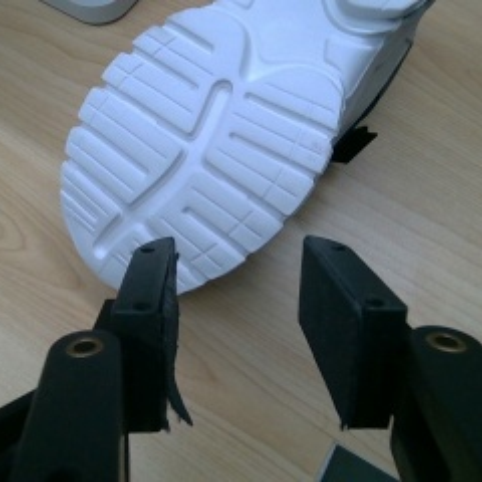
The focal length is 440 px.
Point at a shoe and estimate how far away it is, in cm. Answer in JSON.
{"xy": [221, 113], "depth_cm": 16.9}
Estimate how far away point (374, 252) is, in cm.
22.5
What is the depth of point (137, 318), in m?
0.075
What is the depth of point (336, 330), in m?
0.083
